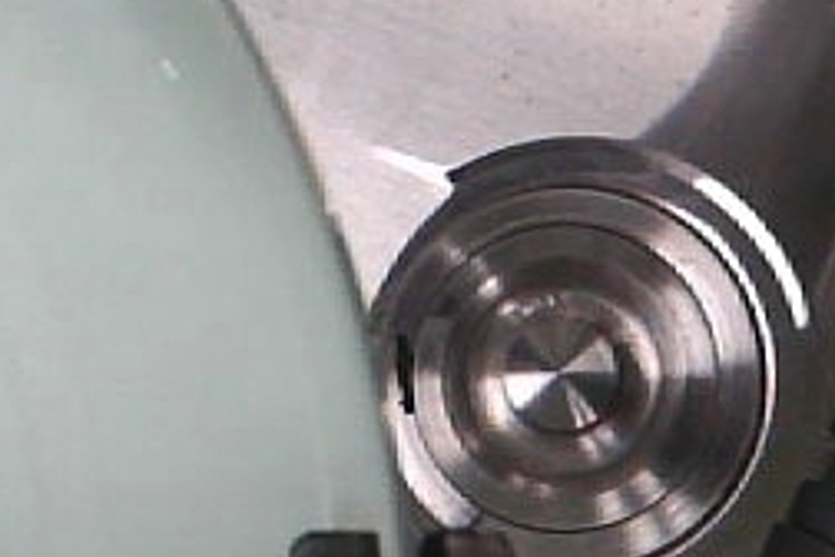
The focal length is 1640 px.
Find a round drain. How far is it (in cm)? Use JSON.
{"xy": [588, 313], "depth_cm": 46.2}
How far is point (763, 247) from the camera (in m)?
0.451
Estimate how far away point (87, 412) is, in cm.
15.4
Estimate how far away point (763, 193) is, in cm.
45.4
